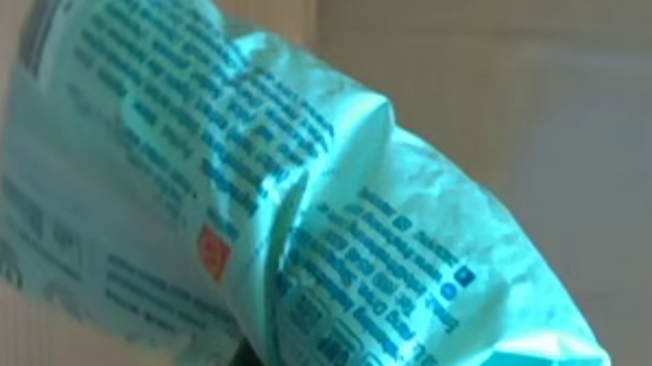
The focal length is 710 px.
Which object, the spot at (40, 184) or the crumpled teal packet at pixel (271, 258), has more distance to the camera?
the spot at (40, 184)
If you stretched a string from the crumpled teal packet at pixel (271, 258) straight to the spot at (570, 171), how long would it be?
357 mm
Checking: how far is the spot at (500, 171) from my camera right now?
435 mm
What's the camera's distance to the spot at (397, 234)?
84 mm
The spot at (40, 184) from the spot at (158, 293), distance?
26 mm
